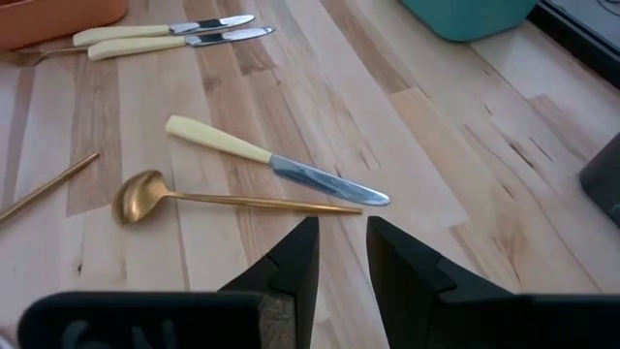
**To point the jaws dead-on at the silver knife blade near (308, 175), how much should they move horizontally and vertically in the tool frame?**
The gripper should go 1.7 cm left and 4.2 cm down.

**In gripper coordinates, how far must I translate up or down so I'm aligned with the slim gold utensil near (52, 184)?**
The up/down offset of the slim gold utensil near (52, 184) from the tool axis, in the gripper's own frame, is 4.9 cm down.

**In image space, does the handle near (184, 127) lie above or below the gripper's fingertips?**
In the camera image, the handle near (184, 127) is above the gripper's fingertips.

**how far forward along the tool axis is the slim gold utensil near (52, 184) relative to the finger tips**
Around 15.6 cm to go.

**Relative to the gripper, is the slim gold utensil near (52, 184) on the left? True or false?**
true

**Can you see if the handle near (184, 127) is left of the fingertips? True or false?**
true

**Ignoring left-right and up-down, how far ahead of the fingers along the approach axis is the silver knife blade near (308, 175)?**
Close to 16.1 cm.

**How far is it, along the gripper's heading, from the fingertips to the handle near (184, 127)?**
Looks like 19.5 cm.

